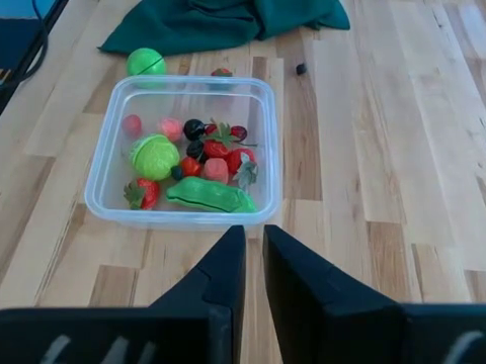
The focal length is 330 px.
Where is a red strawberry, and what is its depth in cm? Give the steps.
Location: (143, 188)
Opposite edges: (125, 193), (159, 193)
Size in the image = 159 - 125 = 34 px
Real size ≈ 3.7 cm
Depth = focal length × real size / size in the image = 330 × 3.7 / 34 = 35.9 cm
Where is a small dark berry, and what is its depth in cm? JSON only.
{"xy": [176, 170], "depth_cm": 34.2}
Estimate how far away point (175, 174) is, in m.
0.342
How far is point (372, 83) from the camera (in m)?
0.448
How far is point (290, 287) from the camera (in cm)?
7.5
